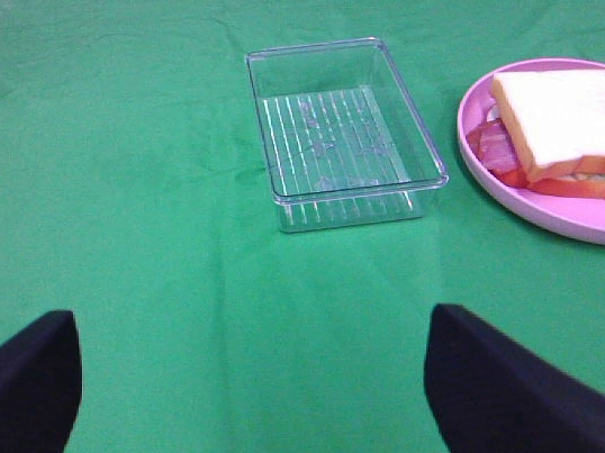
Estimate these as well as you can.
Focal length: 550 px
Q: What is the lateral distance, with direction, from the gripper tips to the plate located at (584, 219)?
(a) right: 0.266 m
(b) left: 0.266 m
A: a
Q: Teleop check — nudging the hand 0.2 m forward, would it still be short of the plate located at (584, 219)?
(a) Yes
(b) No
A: a
